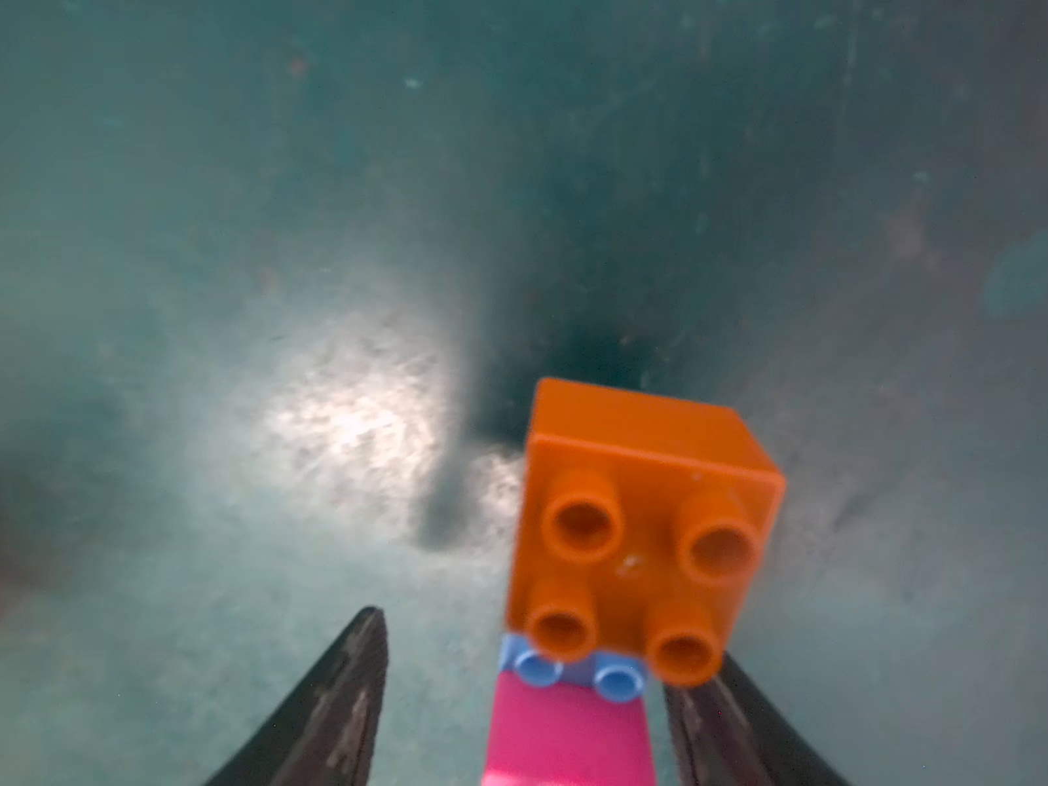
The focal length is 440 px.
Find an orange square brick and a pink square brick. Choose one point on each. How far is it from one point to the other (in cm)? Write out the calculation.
Orange square brick: at (656, 486), depth ≈ 5.5 cm
Pink square brick: at (564, 738), depth ≈ 7.4 cm
Gap across the image ≈ 4.4 cm
Depth gap = 7.4 - 5.5 = 1.9 cm
Straight-line distance = √(gap across the image² + depth gap²) = √(4.4² + 1.9²) = 4.8 cm
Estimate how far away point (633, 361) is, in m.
0.091
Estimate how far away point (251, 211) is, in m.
0.090
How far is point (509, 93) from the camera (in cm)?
7.8
